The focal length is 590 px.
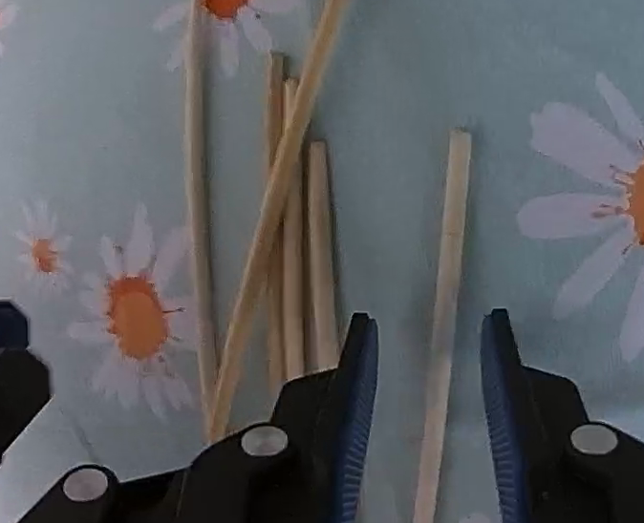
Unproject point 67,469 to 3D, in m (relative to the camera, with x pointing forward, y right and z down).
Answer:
(0.211, -0.105, 0.085)

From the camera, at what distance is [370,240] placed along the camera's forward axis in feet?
0.47

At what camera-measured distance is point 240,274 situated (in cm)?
16.2

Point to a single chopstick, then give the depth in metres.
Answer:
(440, 318), 0.138 metres

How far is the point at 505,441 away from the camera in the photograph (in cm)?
8.7

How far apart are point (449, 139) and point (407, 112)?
0.01m

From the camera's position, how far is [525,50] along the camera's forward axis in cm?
12.2

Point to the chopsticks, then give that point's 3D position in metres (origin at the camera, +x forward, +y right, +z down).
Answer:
[288,222], at (0.152, -0.009, -0.010)

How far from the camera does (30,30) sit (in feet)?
0.67

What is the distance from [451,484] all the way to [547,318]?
0.164 feet

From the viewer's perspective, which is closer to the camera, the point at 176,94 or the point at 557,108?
the point at 557,108

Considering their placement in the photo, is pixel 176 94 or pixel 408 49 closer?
pixel 408 49

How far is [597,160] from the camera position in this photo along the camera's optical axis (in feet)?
0.39

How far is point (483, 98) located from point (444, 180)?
21mm

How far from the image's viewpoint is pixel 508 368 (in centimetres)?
10.1

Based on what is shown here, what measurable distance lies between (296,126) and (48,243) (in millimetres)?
115

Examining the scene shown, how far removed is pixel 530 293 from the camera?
127mm

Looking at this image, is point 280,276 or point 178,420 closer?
point 280,276

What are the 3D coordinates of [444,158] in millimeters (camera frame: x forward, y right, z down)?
(134, 29, -24)
